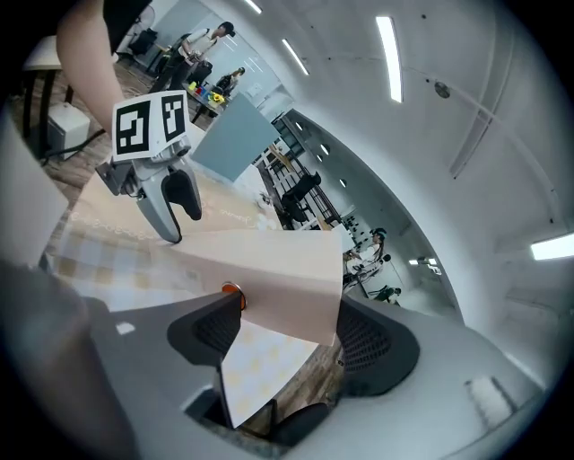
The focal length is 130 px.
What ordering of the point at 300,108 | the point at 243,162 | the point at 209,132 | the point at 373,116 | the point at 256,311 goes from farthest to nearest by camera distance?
the point at 300,108 > the point at 373,116 > the point at 243,162 > the point at 209,132 > the point at 256,311

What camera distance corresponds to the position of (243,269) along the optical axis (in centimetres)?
9.6

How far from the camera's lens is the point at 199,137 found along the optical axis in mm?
570

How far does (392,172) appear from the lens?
82.13 inches

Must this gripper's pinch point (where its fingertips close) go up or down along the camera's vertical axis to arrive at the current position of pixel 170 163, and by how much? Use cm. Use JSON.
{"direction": "up", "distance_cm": 14.7}

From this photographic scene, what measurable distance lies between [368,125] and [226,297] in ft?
12.764

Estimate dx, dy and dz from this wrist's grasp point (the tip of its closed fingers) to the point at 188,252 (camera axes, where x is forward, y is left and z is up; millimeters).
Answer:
(7, 91, 29)

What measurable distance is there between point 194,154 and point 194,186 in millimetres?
386

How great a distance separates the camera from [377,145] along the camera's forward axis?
7.553 feet

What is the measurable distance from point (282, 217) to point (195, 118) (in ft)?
7.418

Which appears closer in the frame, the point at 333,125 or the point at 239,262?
the point at 239,262

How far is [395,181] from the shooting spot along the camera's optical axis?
2.033 m

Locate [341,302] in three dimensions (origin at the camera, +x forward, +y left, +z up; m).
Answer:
(0.075, -0.032, -0.046)

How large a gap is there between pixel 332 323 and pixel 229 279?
85 mm

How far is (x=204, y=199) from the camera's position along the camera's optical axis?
16.29 inches

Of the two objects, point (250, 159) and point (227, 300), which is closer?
point (227, 300)

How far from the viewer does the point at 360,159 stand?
2500 mm

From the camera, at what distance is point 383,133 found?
87.75 inches

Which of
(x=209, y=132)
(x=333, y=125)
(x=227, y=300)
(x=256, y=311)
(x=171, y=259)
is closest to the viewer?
(x=227, y=300)

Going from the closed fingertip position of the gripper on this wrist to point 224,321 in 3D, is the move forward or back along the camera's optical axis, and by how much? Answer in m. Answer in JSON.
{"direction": "back", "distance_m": 0.036}

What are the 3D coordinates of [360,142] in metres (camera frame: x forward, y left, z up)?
(2.541, -1.590, 1.923)

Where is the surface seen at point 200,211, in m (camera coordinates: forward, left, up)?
(0.225, 0.166, 0.031)

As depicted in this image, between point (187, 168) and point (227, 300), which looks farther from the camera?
point (187, 168)

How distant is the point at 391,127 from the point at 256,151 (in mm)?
3402

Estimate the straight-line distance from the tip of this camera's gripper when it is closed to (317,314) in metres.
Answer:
0.037

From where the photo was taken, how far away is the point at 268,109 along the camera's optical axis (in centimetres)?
450.7

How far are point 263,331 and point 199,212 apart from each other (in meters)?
0.277
